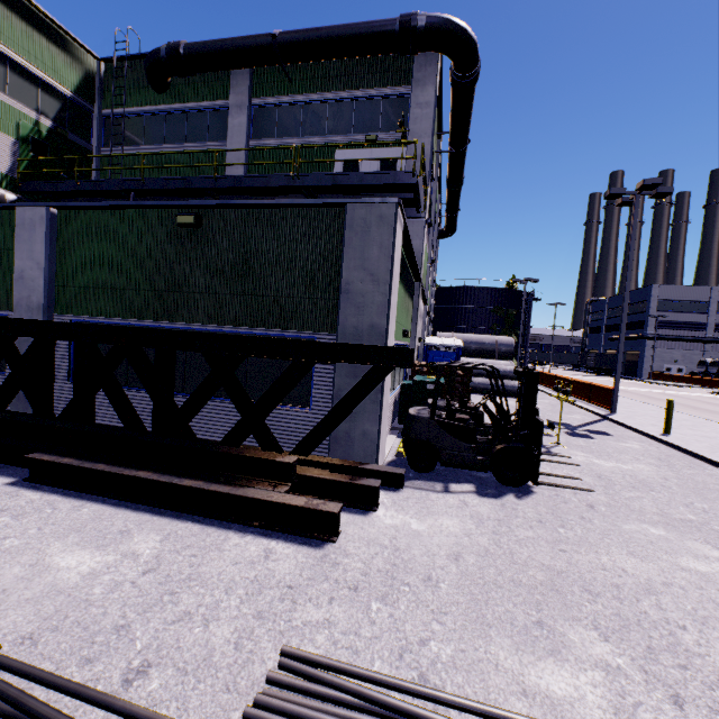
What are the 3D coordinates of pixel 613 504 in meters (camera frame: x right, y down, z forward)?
(4.46, 2.55, 6.30)

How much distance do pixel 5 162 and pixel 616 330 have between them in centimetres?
8261

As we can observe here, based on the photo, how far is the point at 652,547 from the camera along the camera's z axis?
494 centimetres

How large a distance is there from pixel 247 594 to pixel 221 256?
6.25 meters

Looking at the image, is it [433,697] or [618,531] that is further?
[618,531]

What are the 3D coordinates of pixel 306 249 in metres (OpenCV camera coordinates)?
(-1.06, -2.17, 7.11)

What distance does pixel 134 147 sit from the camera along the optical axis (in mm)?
17203

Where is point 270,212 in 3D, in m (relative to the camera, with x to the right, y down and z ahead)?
(-1.80, -2.96, 7.25)

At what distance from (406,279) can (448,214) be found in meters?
21.4

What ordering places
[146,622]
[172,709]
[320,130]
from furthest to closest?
[320,130]
[146,622]
[172,709]

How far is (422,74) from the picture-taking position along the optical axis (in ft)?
46.0

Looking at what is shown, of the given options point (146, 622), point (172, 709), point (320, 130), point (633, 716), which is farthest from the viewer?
point (320, 130)

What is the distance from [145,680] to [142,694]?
0.11m

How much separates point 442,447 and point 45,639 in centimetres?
593

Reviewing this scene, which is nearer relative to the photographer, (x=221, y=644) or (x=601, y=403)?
(x=221, y=644)

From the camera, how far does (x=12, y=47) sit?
14031 millimetres

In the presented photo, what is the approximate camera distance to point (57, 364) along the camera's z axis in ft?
28.0

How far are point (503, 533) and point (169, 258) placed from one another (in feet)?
26.8

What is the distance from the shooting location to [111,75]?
57.0ft

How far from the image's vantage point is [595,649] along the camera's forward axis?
3127 mm

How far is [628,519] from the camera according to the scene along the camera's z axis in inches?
227

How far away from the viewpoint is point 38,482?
5457 millimetres

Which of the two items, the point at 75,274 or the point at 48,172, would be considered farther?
the point at 48,172
